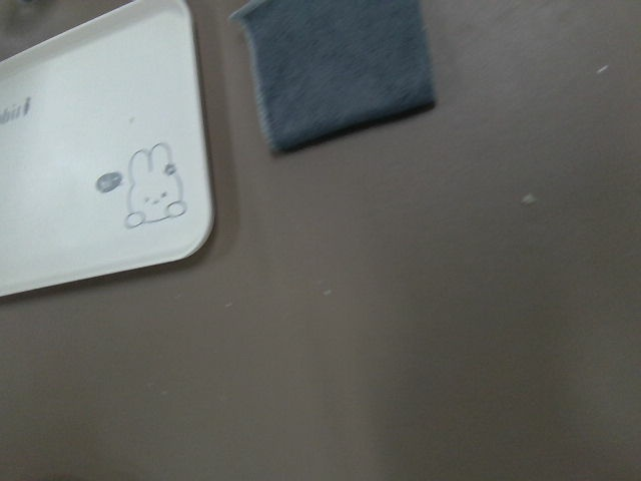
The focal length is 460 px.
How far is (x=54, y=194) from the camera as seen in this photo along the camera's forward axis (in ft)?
1.319

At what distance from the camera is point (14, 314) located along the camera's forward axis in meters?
0.423

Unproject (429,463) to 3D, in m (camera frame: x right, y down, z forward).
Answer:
(0.065, 0.134, 0.276)

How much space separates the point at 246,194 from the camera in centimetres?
33.4

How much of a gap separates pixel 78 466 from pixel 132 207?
221 millimetres

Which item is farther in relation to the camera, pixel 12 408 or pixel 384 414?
pixel 12 408

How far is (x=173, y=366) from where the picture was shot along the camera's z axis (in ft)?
1.174

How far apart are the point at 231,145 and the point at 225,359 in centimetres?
15.7

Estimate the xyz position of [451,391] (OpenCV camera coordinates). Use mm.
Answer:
(77, 90, 274)

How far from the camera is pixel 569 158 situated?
0.856 feet

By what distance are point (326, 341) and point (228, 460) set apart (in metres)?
0.118

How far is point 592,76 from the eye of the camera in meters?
0.259

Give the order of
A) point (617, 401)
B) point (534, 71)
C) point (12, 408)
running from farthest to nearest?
point (12, 408), point (534, 71), point (617, 401)

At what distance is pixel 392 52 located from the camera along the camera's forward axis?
0.931ft

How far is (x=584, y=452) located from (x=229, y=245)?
25.3 centimetres

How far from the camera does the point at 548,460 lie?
253 millimetres

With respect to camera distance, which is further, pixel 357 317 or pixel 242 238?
pixel 242 238

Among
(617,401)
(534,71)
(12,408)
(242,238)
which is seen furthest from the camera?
(12,408)

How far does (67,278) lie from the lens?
15.25 inches

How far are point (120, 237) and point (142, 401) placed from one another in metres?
0.131

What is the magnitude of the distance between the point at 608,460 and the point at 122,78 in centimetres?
42.3

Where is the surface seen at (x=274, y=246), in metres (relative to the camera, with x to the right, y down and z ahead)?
(-0.032, 0.005, 0.323)

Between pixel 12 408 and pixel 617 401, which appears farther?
pixel 12 408
